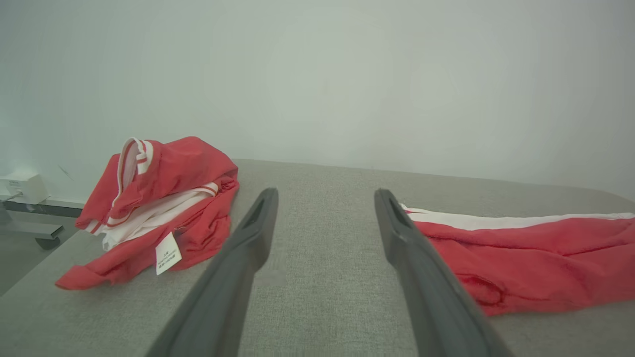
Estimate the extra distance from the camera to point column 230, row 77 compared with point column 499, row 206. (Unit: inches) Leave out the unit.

7.5

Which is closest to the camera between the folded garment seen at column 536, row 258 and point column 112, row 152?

folded garment seen at column 536, row 258

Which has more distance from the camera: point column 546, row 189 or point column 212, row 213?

point column 546, row 189

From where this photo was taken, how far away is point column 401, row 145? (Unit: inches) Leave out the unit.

25.7

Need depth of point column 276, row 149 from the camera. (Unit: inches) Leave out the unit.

26.2

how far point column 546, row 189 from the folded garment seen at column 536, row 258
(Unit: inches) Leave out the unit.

14.2

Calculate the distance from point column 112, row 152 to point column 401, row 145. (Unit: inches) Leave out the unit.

32.6

